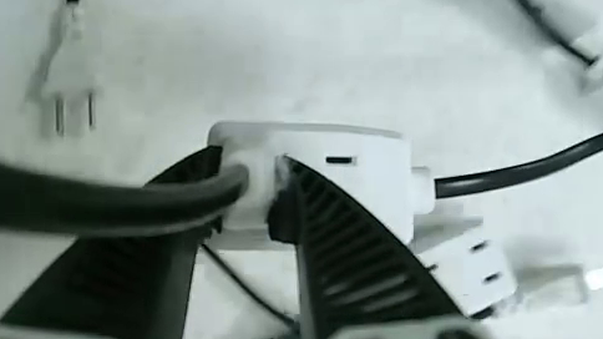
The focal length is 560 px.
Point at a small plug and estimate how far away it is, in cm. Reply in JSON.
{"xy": [71, 85], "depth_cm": 22.0}
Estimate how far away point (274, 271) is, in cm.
22.4
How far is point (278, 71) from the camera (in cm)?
24.8
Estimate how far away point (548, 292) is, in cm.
23.8
